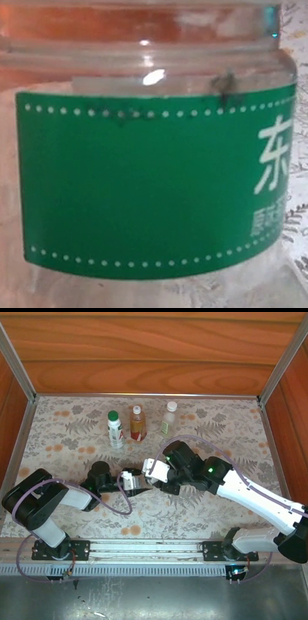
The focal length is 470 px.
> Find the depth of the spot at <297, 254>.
roughly 10.2 inches
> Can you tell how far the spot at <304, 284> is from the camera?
roughly 9.4 inches
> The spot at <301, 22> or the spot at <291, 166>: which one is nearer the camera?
the spot at <291, 166>
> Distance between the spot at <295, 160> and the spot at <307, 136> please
roughly 1.1 inches
